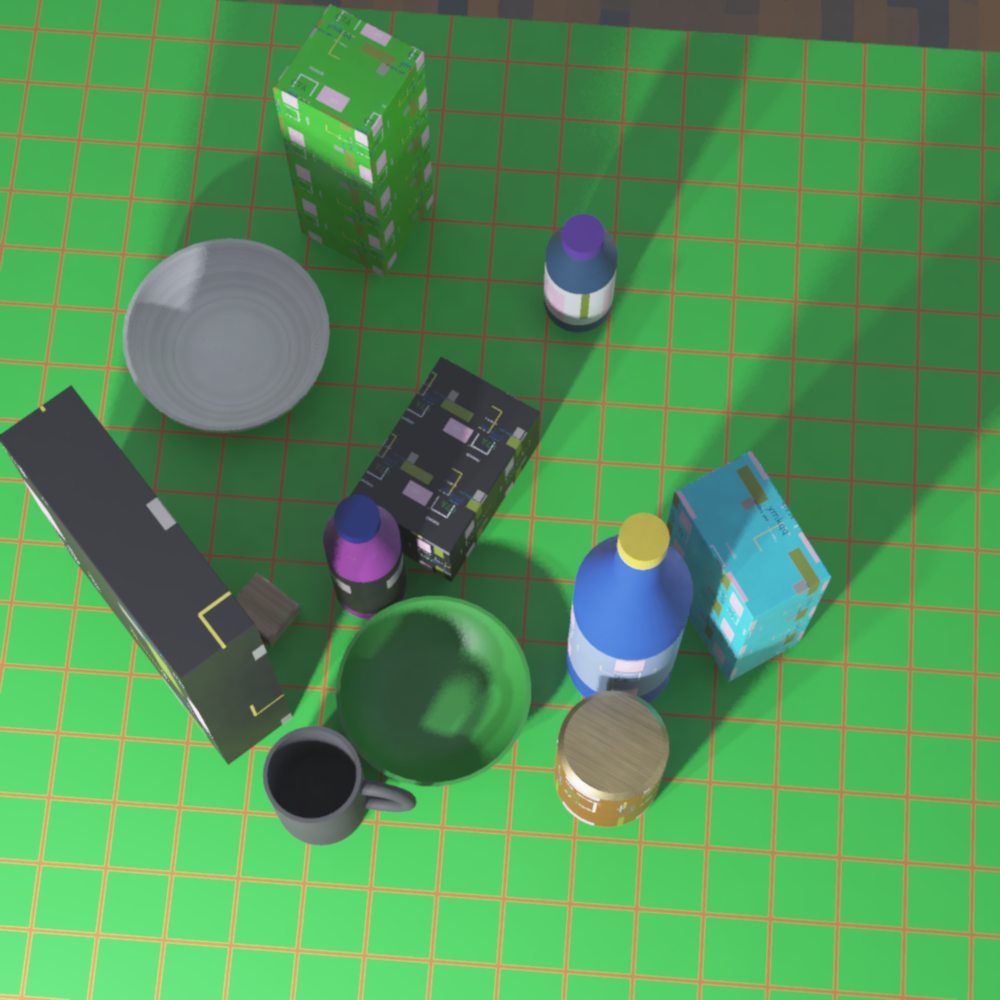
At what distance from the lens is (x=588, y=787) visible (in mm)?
1530

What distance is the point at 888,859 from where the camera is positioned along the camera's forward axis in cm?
162.5

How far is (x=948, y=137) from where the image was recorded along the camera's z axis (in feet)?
5.89

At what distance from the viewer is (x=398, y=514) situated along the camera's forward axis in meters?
1.63

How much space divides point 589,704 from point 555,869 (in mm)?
145

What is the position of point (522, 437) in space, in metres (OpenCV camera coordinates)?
(0.016, -0.044, 1.645)

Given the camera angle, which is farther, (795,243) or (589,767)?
(795,243)

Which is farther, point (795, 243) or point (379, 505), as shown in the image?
point (795, 243)

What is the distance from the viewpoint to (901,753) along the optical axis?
64.89 inches

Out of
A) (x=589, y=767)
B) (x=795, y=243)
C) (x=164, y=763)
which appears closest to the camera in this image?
(x=589, y=767)

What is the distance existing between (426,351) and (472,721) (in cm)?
28.5

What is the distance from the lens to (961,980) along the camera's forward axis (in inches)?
62.98

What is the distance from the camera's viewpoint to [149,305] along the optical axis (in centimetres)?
172.8

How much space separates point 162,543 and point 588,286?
1.324ft

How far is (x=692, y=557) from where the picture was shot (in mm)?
1571

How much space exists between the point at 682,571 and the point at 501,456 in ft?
0.70

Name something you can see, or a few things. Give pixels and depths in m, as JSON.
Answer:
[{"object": "bottle", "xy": [364, 557], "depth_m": 1.555}, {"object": "box", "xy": [745, 565], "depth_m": 1.509}]

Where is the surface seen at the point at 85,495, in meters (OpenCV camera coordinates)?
(-0.255, -0.003, 1.434)
